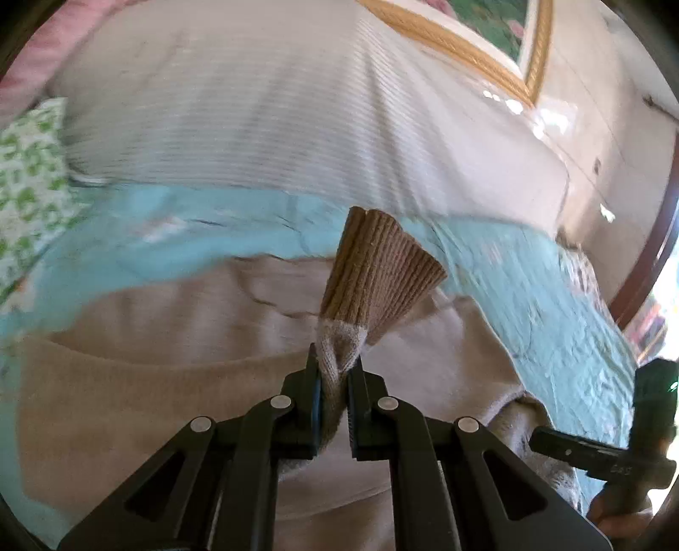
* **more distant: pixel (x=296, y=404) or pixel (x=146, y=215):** Pixel (x=146, y=215)
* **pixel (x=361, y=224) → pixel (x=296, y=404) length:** 8 centimeters
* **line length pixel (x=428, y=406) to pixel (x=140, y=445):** 25 centimeters
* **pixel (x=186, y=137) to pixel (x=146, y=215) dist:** 13 centimeters
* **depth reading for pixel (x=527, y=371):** 27 centimeters
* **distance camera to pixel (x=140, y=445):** 12 centimeters
